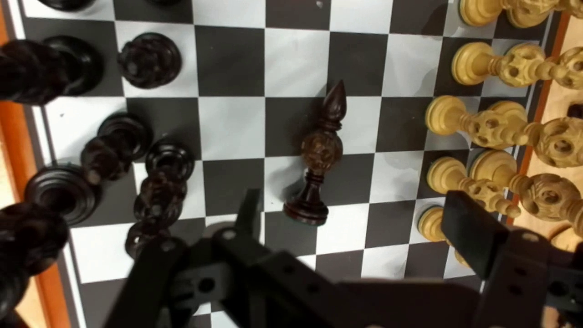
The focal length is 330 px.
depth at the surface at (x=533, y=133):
22 centimeters
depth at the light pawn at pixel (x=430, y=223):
26 centimeters
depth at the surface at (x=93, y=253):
21 centimeters
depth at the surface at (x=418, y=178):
25 centimeters
